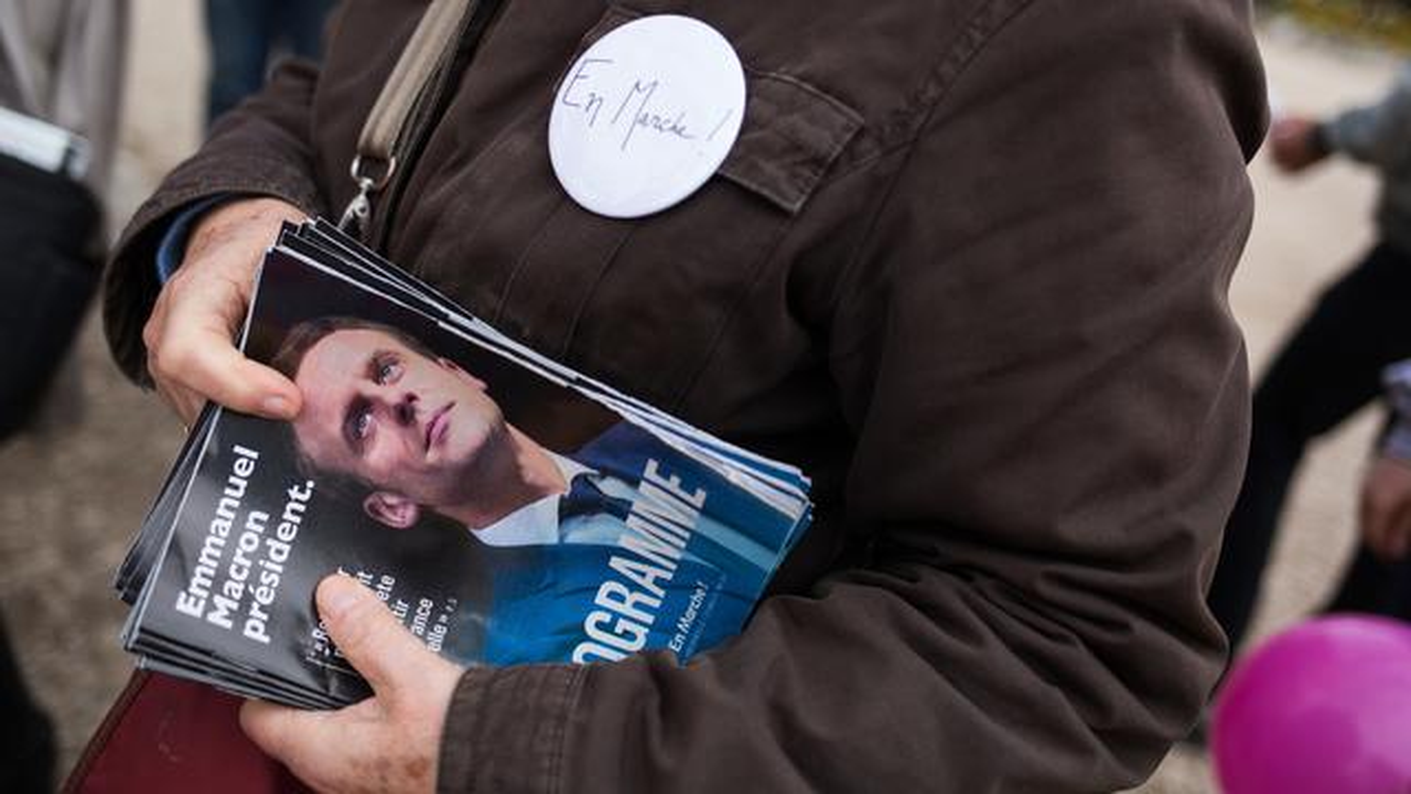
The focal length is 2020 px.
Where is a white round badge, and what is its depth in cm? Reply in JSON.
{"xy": [647, 115], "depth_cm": 69.1}
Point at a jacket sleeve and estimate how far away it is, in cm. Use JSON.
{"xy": [210, 173], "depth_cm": 82.1}
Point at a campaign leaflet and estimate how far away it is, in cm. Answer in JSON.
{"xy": [442, 497], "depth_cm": 67.1}
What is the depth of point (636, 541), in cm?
68.5
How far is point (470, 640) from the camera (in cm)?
68.0
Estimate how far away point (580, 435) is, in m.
0.67
